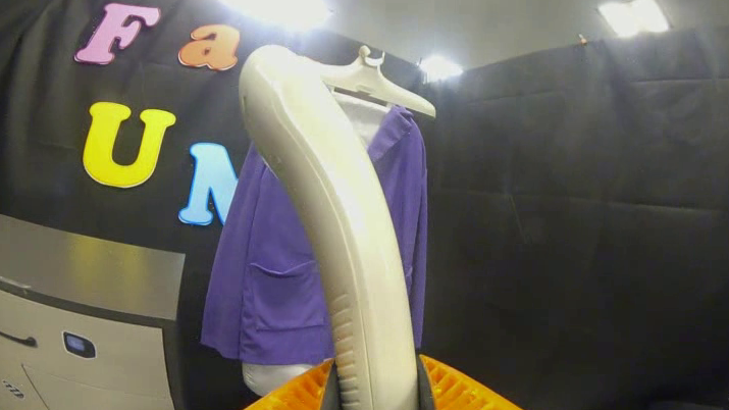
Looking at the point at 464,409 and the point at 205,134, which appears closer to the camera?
the point at 464,409

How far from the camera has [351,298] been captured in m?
0.114

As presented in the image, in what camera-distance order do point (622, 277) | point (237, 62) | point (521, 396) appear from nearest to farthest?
point (622, 277) → point (521, 396) → point (237, 62)

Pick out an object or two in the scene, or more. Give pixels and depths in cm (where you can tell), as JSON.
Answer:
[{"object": "garment steamer", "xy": [339, 244], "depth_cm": 11.8}, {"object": "white plastic hanger", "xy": [379, 84]}, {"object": "purple short-sleeved shirt", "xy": [262, 264], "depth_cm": 54.3}, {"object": "white mannequin torso", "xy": [272, 376], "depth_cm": 54.1}, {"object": "grey cabinet-like machine", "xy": [53, 315]}, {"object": "black cloth wall", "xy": [634, 223], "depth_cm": 59.9}]

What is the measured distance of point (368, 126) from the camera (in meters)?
0.648

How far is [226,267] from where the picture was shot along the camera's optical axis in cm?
53.3

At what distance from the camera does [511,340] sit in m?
0.819

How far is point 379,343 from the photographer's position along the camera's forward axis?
0.109 meters

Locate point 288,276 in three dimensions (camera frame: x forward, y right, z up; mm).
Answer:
(558, -134, -142)

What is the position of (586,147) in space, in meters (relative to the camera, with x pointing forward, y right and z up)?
(0.752, 0.600, 0.186)

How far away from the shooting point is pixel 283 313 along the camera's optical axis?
0.554 metres

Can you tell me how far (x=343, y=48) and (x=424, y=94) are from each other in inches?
16.69

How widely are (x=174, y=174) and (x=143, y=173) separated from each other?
11.0 cm

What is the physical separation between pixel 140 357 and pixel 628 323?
3.074ft

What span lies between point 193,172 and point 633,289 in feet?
4.241

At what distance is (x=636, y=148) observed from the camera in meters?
0.615

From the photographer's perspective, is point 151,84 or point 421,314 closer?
point 421,314

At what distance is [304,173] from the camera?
0.400ft
